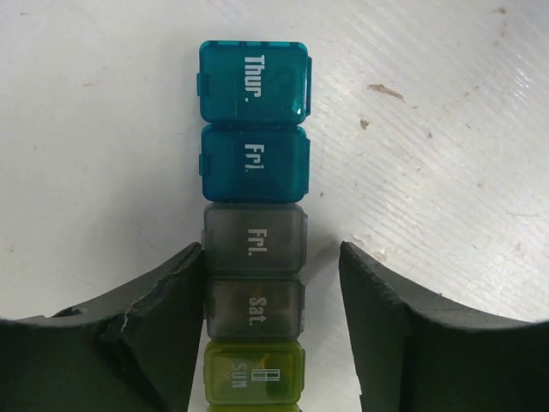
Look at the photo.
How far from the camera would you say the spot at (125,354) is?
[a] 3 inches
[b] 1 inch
[a] 3 inches
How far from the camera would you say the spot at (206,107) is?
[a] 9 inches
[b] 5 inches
[b] 5 inches
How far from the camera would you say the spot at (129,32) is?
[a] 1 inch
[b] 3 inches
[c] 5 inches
[c] 5 inches
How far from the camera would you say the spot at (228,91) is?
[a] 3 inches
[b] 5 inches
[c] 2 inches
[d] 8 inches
[b] 5 inches
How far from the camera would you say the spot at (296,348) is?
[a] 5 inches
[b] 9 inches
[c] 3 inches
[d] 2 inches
[a] 5 inches
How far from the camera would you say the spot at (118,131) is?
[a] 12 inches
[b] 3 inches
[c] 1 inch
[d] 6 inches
[d] 6 inches
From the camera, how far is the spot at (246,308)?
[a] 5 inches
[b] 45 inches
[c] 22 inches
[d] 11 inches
[a] 5 inches
